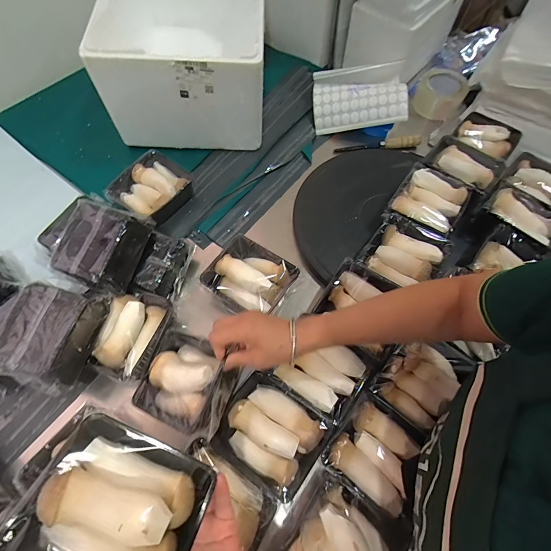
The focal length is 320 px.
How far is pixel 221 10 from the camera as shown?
32.69 inches

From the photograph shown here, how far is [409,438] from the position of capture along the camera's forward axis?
0.455 m

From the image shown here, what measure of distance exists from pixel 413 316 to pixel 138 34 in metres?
1.057

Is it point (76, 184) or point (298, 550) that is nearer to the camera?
point (298, 550)

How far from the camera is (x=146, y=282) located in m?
0.553

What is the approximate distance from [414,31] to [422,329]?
0.750 meters

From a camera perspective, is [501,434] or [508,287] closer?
[501,434]

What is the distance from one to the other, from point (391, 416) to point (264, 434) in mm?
185

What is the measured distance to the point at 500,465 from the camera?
9.38 inches

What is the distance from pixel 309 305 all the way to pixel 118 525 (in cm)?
42.2

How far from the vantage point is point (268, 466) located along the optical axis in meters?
0.449

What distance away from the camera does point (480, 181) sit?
0.643m

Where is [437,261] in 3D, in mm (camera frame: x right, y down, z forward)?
(286, -24, 569)

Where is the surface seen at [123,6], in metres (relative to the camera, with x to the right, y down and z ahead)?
(-0.404, -0.715, 0.856)

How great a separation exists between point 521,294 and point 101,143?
0.854m

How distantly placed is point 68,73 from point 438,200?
0.945m

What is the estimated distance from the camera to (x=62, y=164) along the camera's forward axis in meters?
0.739

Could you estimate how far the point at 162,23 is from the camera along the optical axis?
892mm

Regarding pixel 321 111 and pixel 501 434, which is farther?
pixel 321 111

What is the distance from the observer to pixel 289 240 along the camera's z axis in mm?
661

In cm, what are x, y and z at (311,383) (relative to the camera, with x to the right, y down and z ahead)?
(5.5, 16.5, 49.4)

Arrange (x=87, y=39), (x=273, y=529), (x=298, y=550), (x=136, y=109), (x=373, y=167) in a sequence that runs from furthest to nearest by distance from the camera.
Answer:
(x=373, y=167)
(x=136, y=109)
(x=87, y=39)
(x=273, y=529)
(x=298, y=550)

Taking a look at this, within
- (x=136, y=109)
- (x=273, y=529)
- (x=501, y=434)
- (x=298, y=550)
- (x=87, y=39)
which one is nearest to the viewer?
(x=501, y=434)
